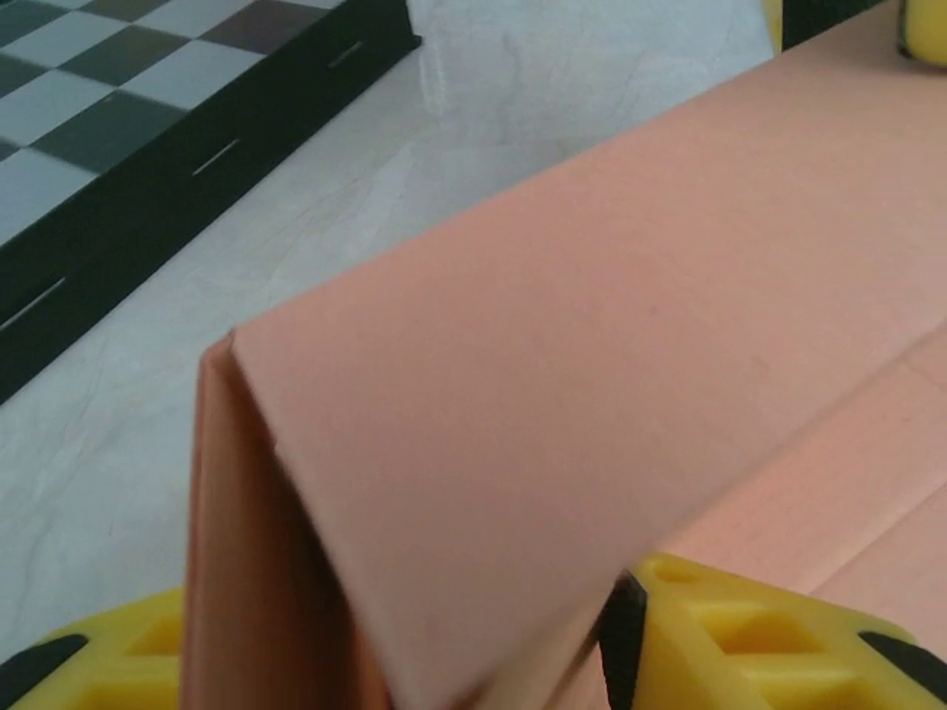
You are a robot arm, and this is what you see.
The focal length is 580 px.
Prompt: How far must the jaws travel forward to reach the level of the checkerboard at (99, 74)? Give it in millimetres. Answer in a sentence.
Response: Depth-wise, along the approach, the checkerboard at (99, 74) lies in front of the fingers by 180 millimetres.

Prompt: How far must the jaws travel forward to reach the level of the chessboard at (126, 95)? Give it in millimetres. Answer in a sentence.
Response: Depth-wise, along the approach, the chessboard at (126, 95) lies in front of the fingers by 163 millimetres.

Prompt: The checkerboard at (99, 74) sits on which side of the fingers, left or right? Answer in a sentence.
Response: The checkerboard at (99, 74) is positioned to the gripper's left.

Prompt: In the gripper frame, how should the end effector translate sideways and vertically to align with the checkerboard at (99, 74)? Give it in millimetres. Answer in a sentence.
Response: In gripper coordinates, pointing the fingers straight at the checkerboard at (99, 74) calls for a shift of 141 millimetres to the left and 73 millimetres up.

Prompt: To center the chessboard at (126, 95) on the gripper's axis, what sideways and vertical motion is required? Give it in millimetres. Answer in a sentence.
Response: To center the chessboard at (126, 95) on the tool axis, the gripper moves 124 millimetres to the left and 66 millimetres up.

